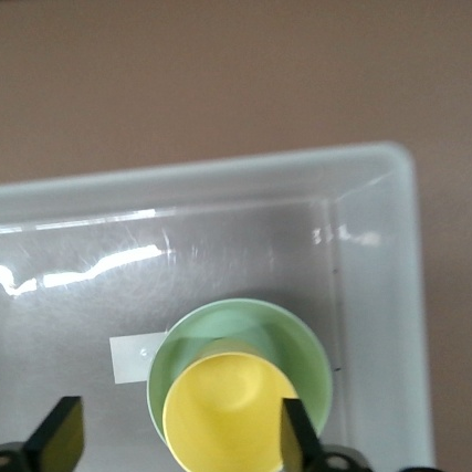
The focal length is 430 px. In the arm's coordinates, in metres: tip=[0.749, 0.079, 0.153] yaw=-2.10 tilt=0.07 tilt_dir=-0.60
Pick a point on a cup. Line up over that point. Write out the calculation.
Cup: at (227, 426)
Where the gripper would land: (189, 376)
Error right in the picture ≈ 0.022 m
Error up in the picture ≈ -0.050 m
Picture right, in the arm's axes = (cos(yaw), sin(yaw)) = (cos(-2.10), sin(-2.10)) = (-0.505, -0.863)
Picture up, in the arm's axes = (-sin(yaw), cos(yaw)) = (0.863, -0.505)
Move = error right × picture right + error up × picture up = 0.022 × (-0.505, -0.863) + (-0.050) × (0.863, -0.505) = (-0.054, 0.006) m
Target = tip + move = (0.749, 0.079) + (-0.054, 0.006) = (0.695, 0.085) m
Length of the move = √((-0.054)² + 0.006²) = 0.054 m
Lined up to begin with (within 0.02 m)? 0.054 ≥ 0.02, so no
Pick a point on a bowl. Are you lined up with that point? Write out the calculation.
Bowl: at (231, 326)
Where the gripper would land: (189, 376)
Error right in the picture ≈ 0.027 m
Error up in the picture ≈ 0.018 m
Picture right, in the arm's axes = (cos(yaw), sin(yaw)) = (cos(-2.10), sin(-2.10)) = (-0.505, -0.863)
Picture up, in the arm's axes = (-sin(yaw), cos(yaw)) = (0.863, -0.505)
Move = error right × picture right + error up × picture up = 0.027 × (-0.505, -0.863) + 0.018 × (0.863, -0.505) = (0.002, -0.032) m
Target = tip + move = (0.749, 0.079) + (0.002, -0.032) = (0.751, 0.047) m
Length of the move = √(0.002² + (-0.032)²) = 0.032 m
Lined up (within 0.02 m)? 0.032 ≥ 0.02, so no
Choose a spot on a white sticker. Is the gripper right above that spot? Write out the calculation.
White sticker: at (134, 357)
Where the gripper would land: (189, 376)
Error right in the picture ≈ -0.044 m
Error up in the picture ≈ -0.005 m (measured parallel to the ground, though from here the point appears above the landing spot)
Picture right, in the arm's axes = (cos(yaw), sin(yaw)) = (cos(-2.10), sin(-2.10)) = (-0.505, -0.863)
Picture up, in the arm's axes = (-sin(yaw), cos(yaw)) = (0.863, -0.505)
Move = error right × picture right + error up × picture up = -0.044 × (-0.505, -0.863) + (-0.005) × (0.863, -0.505) = (0.018, 0.040) m
Target = tip + move = (0.749, 0.079) + (0.018, 0.040) = (0.767, 0.119) m
Length of the move = √(0.018² + 0.040²) = 0.044 m
Lined up (within 0.02 m)? 0.044 ≥ 0.02, so no
